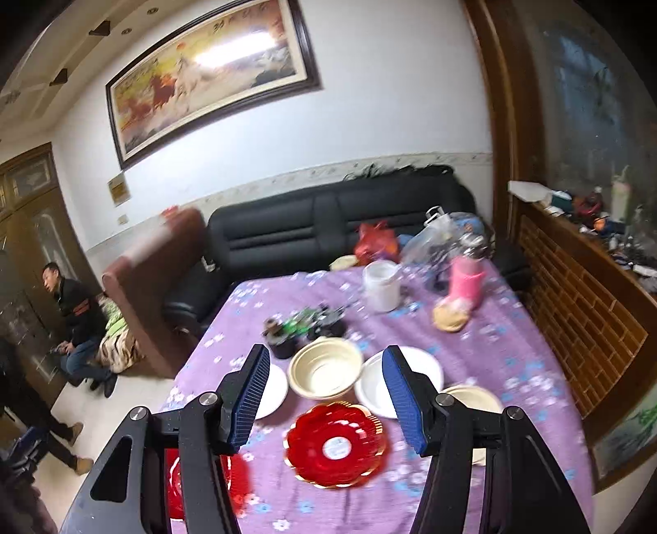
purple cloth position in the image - (493, 329)
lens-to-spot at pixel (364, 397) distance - 39 centimetres.
